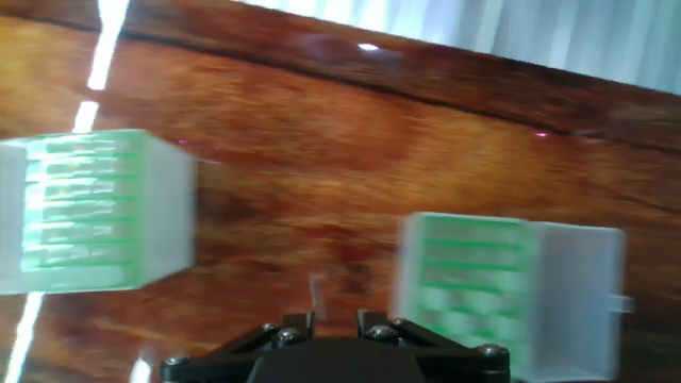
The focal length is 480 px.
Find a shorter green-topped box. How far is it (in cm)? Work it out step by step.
Position in the image: (98, 228)
Edge pixels: (95, 132), (99, 290)
Apparent span = √((99 − 95)² + (290 − 132)²) = 158 px
True span ≈ 12.1 cm
Distance = focal length × true span ÷ apparent span = 480 × 12.1 ÷ 158 = 36.8 cm
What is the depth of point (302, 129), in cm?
51.3
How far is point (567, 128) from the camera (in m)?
0.514
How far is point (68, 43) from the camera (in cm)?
51.7
